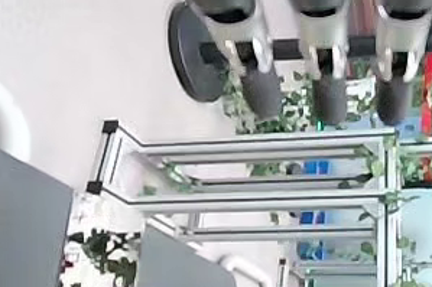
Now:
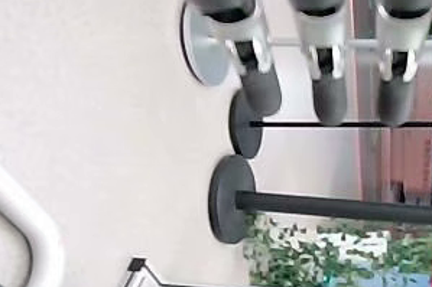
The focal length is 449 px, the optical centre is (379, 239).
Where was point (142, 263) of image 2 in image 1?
[115, 125]
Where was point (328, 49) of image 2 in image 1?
on the gripper
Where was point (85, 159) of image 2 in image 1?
[14, 10]
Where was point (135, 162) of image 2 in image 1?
[71, 9]
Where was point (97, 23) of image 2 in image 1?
out of view
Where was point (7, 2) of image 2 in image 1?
out of view
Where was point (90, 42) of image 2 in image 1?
out of view
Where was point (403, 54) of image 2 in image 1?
on the gripper
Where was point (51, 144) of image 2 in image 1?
out of view
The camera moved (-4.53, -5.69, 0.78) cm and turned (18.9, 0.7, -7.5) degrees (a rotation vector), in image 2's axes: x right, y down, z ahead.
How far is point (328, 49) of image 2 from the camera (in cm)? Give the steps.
Same point in image 1: it moves with the camera, so can't triangulate
Depth by eye ≈ 16.6 cm
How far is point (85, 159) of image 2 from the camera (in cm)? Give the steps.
Same point in image 1: (14, 10)
Lens distortion: small
Corrected for the turn = (14, 10) rotated by (-18.9, -0.7, 7.5) degrees = (68, 134)
Shift in y = 134 - 159 = -25 px
Pixels from centre = 134 - 239 = -105 px
Depth = (focal length · move down - pixels from centre · move ahead) / shift = (449 · (-5.69) - (-105) · 0.78) / (-25) = (-2554.81 - (-81.9)) / (-25) = -2472.91 / (-25) = 98.9 cm
